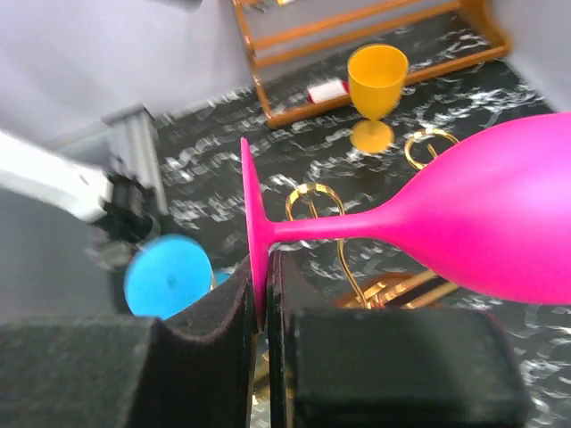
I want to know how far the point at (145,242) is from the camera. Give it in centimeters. 59.2 centimeters
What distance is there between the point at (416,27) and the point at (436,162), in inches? 29.6 inches
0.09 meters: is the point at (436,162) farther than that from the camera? yep
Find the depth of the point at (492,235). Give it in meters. 0.119 meters
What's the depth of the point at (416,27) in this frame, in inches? 29.3 inches
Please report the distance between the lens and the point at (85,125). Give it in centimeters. 76.2 centimeters
